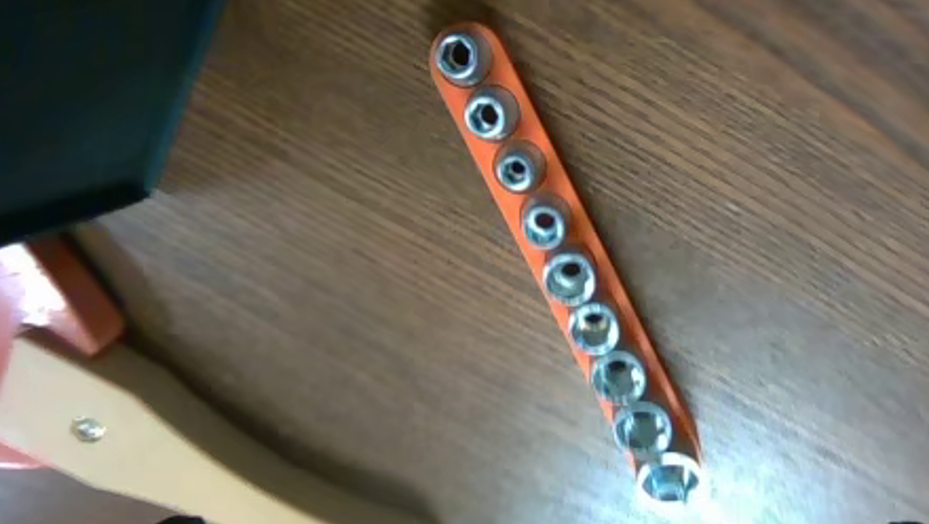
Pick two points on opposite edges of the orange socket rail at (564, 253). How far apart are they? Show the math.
Real size ≈ 11.6 cm
Edges: (451, 29), (689, 500)
Apparent size = √((689 - 451)² + (500 - 29)²) = 528 px
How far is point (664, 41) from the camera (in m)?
0.15
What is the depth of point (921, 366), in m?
0.17
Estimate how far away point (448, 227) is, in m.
0.17
